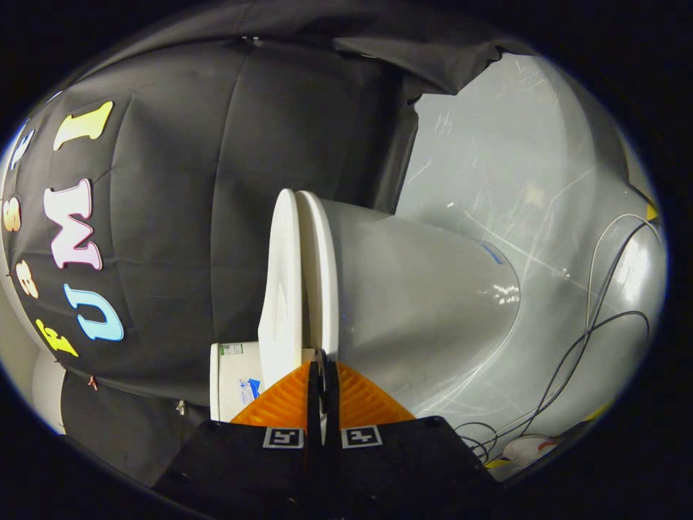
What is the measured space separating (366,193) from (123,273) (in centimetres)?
88.8

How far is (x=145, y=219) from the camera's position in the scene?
1.668ft

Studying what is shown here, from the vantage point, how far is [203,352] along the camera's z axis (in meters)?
0.782

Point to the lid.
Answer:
[282, 288]

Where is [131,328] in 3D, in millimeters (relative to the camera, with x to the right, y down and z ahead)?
(-853, 306, 609)

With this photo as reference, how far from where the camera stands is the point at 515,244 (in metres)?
0.369

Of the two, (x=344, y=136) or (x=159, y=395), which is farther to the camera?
(x=159, y=395)

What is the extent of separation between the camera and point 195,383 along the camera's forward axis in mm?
835

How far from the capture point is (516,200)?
36.5 centimetres

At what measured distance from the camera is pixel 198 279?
0.656 m

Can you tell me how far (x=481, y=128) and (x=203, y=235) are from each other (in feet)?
2.734

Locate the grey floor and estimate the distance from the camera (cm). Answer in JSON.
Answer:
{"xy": [504, 159], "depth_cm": 37.8}

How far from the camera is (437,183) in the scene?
0.572 meters

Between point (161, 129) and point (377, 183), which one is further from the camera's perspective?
point (377, 183)

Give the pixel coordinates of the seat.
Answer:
(319,274)

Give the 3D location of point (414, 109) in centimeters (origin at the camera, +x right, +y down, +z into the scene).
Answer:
(25.3, -60.1, 64.0)

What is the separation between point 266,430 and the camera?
0.194 ft

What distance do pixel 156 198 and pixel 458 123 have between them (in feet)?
2.888

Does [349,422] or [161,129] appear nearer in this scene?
[349,422]

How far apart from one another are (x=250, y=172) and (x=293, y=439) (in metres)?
0.679
